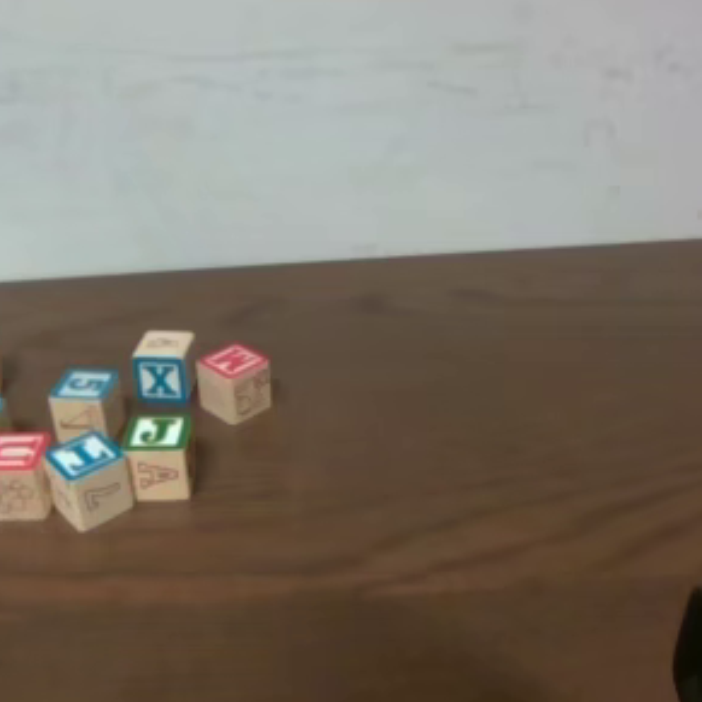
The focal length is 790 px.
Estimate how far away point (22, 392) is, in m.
0.475
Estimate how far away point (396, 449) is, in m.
0.403
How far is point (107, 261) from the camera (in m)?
0.616
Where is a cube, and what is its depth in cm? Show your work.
Pixel: (8, 469)
Edges: (13, 435), (13, 519)
Size in pixels = 519 − 435 = 84 px
True size ≈ 4.0 cm
Distance = focal length × true size ÷ size in pixels = 790 × 4.0 ÷ 84 = 37.6 cm
